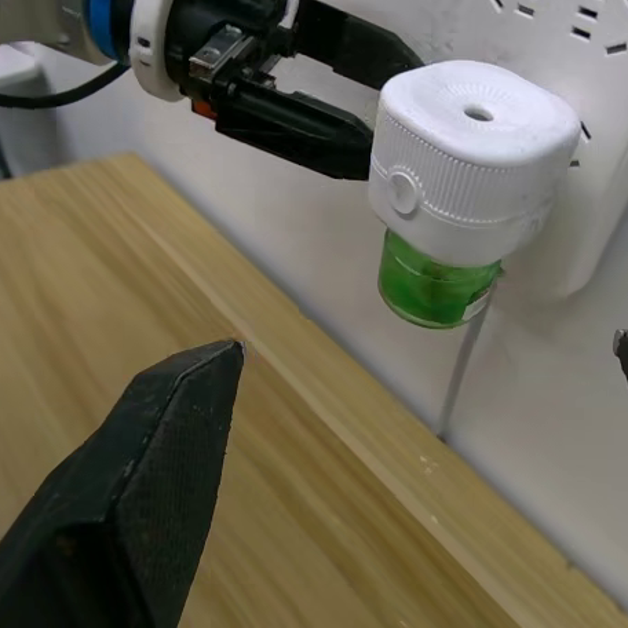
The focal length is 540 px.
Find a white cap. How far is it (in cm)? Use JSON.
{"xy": [474, 142], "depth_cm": 14.7}
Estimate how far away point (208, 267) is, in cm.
49.1
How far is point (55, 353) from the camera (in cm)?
39.8
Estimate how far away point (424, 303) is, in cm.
19.6
